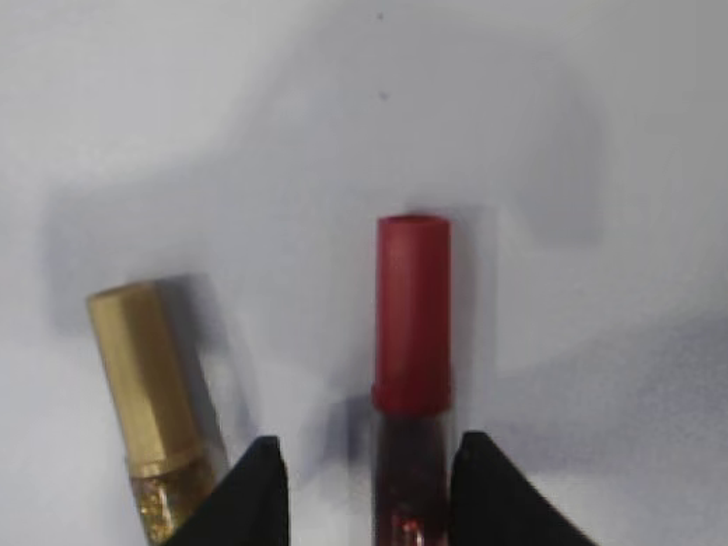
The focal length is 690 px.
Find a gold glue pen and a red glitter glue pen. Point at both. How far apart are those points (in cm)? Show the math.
Gold glue pen: pixel (156, 406), depth ≈ 11.8 cm
Red glitter glue pen: pixel (410, 422), depth ≈ 11.2 cm
Difference across the image ≈ 4.3 cm
Depth difference = 11.8 - 11.2 = 0.6 cm
Total distance = √(difference across the image² + depth difference²) = √(4.3² + 0.6²) = 4.3 cm
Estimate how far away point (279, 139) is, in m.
0.116
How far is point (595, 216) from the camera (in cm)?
11.5
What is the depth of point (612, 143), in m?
0.112
